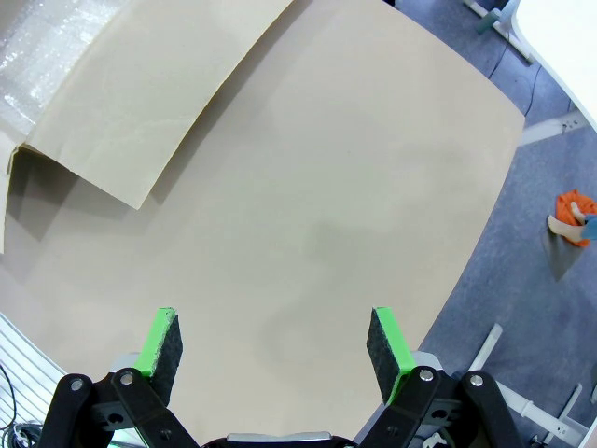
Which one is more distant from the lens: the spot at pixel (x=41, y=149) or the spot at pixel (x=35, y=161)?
The spot at pixel (x=35, y=161).

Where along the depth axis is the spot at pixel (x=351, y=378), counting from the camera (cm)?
~34.9 centimetres.

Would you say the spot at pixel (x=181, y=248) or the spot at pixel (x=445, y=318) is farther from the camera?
The spot at pixel (x=445, y=318).

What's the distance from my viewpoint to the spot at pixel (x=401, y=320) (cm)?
~35.5 centimetres.

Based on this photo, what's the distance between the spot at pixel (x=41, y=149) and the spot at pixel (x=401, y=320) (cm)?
~39.9 centimetres.

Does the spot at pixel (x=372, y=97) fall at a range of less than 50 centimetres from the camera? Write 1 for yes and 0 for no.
1

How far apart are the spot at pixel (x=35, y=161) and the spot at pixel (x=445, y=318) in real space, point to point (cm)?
~141.7 centimetres.

